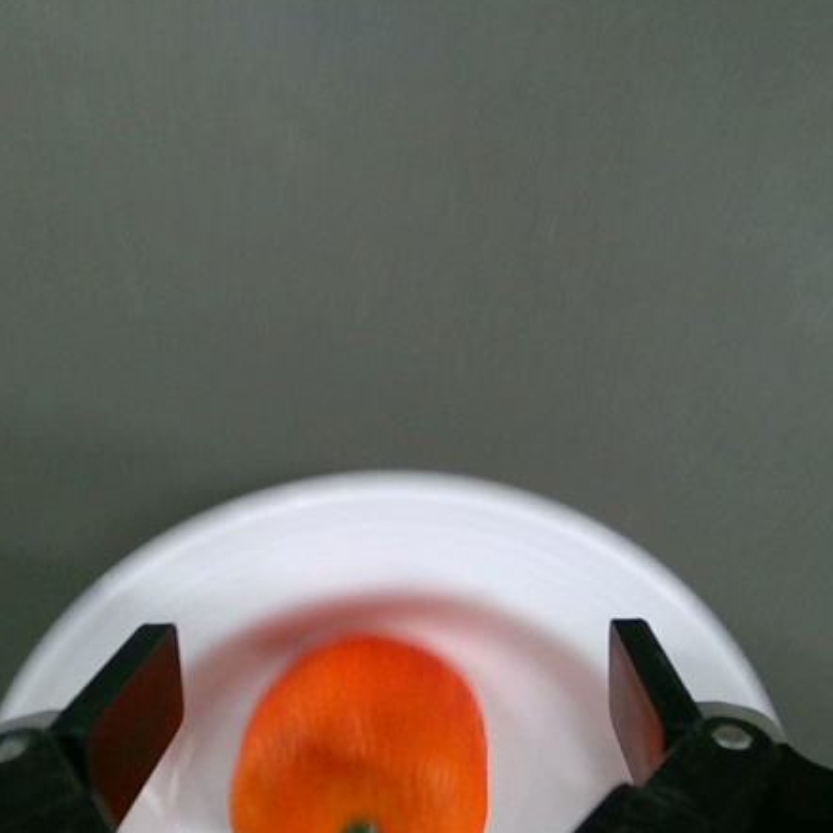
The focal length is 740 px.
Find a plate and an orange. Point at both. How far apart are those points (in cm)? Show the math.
Plate: pixel (469, 568), depth ≈ 19.0 cm
Orange: pixel (365, 742), depth ≈ 16.3 cm
Gap across the image ≈ 4.1 cm
Depth gap = 19.0 − 16.3 = 2.7 cm
Distance = √(gap across the image² + depth gap²) = √(4.1² + 2.7²) = 4.9 cm
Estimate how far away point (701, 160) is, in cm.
21.2
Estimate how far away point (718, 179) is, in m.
0.213
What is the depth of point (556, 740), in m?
0.205
